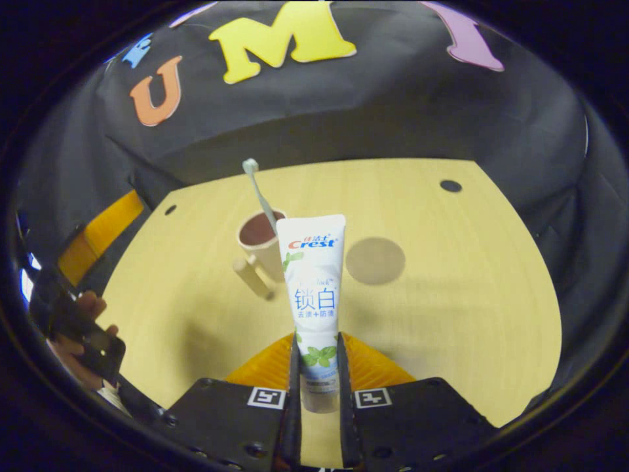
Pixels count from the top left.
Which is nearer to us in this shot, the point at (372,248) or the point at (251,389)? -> The point at (251,389)
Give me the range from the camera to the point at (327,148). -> ~57.2 cm
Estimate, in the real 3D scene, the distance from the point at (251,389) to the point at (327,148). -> ~62.8 cm
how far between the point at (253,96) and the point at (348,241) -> ~50.4 cm
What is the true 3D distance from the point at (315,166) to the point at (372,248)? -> ~39.2 cm
